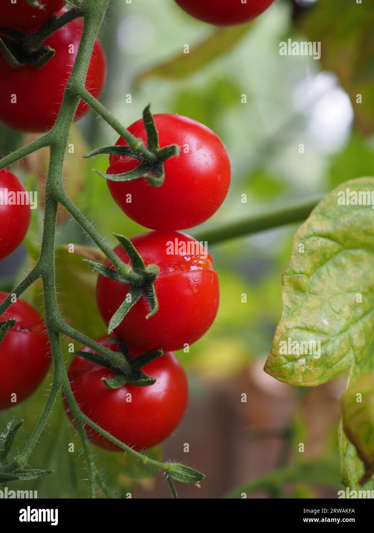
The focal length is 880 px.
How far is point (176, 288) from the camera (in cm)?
21.6
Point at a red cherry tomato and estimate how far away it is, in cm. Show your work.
Location: (181, 176)
Edges: (130, 218), (218, 138)
Size in the image = sqrt((218 - 130)^2 + (218 - 138)^2) = 119 px
Physical size: about 2.9 cm
Depth = focal length * physical size / size in the image = 880 * 2.9 / 119 = 21.4 cm
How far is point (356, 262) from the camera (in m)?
0.254
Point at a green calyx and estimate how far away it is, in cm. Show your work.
Location: (133, 279)
Edges: (123, 236), (147, 318)
Size in the image = sqrt((147 - 123)^2 + (318 - 236)^2) = 85 px
Physical size: about 1.9 cm
Depth = focal length * physical size / size in the image = 880 * 1.9 / 85 = 19.7 cm
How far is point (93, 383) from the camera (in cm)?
22.7
